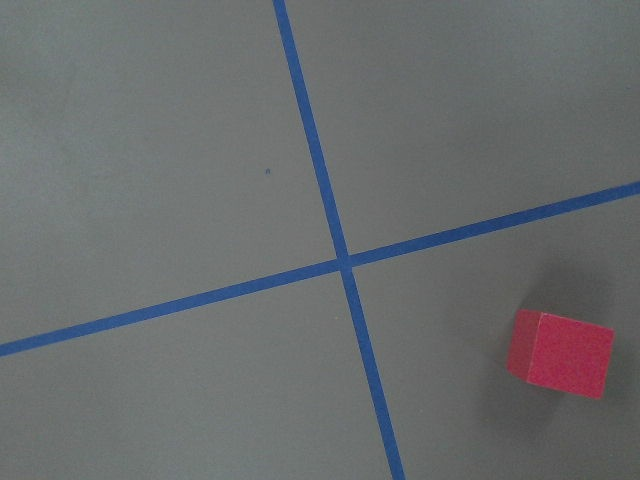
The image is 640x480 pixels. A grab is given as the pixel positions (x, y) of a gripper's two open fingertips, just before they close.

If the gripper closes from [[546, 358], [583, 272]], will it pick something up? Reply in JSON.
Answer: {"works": false, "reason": "finger_hits_object"}

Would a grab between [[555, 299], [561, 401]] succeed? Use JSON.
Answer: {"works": true}

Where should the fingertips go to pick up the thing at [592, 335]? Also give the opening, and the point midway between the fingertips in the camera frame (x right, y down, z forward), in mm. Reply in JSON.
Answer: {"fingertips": [[537, 394], [568, 305]], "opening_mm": 71, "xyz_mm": [175, 81, 347]}

